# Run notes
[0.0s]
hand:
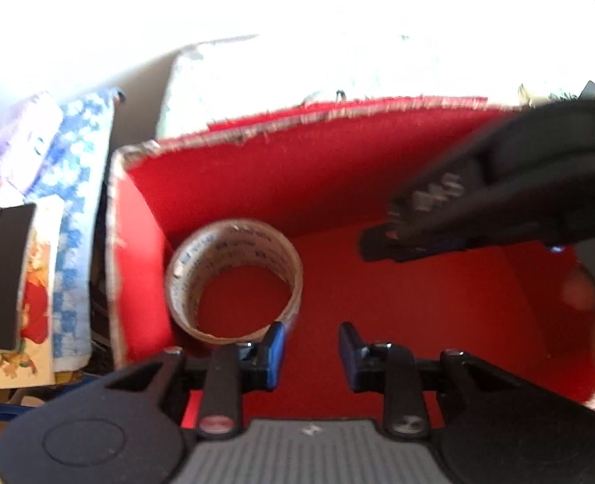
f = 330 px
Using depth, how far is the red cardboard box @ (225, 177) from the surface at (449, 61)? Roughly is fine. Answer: 491 millimeters
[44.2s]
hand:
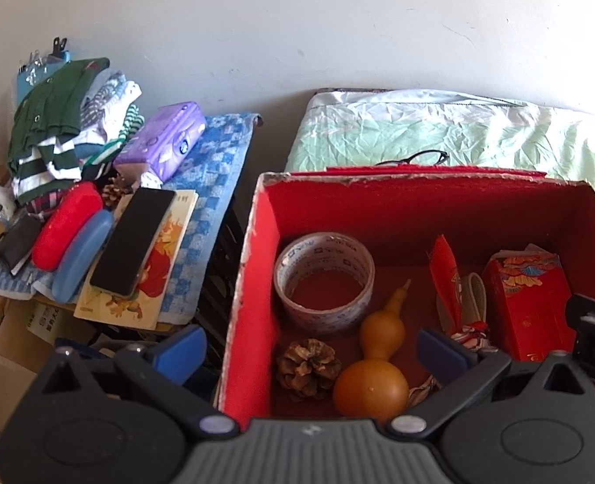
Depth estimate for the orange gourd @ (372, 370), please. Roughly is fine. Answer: 220 millimeters
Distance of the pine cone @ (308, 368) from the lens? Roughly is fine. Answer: 238 millimeters
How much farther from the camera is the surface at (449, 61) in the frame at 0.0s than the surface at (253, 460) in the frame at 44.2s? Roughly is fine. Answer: 423 millimeters
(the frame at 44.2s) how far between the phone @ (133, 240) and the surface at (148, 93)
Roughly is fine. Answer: 446 millimeters
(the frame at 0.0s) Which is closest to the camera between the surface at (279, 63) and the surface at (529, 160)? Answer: the surface at (529, 160)
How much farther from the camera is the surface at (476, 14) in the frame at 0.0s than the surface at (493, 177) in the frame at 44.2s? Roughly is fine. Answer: 228 millimeters
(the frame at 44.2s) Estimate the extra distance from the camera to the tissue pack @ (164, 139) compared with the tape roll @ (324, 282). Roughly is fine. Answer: 144 millimeters
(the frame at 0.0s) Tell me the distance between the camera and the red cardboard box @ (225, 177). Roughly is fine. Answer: 214 millimeters
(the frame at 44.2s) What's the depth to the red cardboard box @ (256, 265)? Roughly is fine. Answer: 225 millimeters
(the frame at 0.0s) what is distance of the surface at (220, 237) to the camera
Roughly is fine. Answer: 231 millimeters
